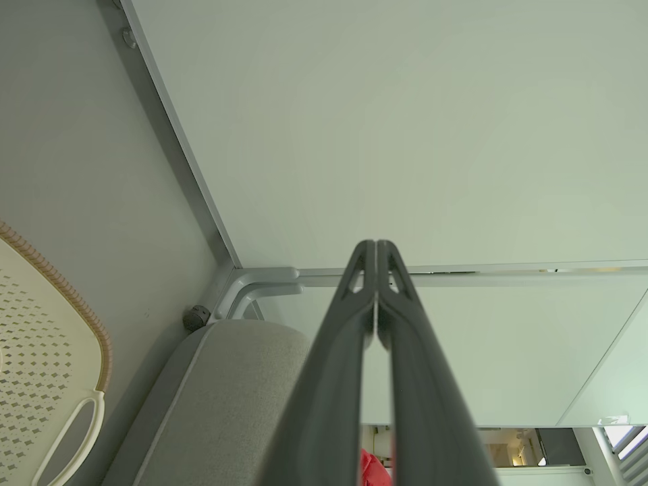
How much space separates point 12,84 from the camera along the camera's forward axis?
0.473 m

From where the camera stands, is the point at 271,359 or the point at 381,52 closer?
the point at 381,52

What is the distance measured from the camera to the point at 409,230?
31.90 inches

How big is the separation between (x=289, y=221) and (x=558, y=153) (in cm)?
62.0

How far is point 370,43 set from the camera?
1.818ft

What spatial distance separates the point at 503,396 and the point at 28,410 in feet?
4.654

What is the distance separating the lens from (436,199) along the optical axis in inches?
29.17

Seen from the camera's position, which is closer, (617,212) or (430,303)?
(617,212)

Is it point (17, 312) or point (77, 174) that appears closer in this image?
point (17, 312)

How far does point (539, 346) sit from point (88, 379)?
1.175 metres

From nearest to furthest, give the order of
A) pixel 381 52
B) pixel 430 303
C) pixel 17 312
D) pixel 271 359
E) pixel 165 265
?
pixel 17 312, pixel 381 52, pixel 271 359, pixel 165 265, pixel 430 303

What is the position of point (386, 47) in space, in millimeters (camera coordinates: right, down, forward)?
(108, -342, 554)

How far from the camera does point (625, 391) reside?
1135 mm

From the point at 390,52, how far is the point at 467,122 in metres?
0.201

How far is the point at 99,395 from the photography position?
42.9 centimetres

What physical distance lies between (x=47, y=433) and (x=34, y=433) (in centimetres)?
2.2

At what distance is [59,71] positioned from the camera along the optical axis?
0.537m

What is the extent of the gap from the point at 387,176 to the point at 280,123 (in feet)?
0.820

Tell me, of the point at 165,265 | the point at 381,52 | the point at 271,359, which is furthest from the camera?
the point at 165,265

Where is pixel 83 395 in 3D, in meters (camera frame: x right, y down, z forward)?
(-0.293, 0.186, 0.432)

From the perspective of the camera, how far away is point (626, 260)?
0.764m

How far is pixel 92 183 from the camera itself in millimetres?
600

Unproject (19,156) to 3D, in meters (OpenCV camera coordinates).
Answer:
(-0.423, -0.120, 0.486)
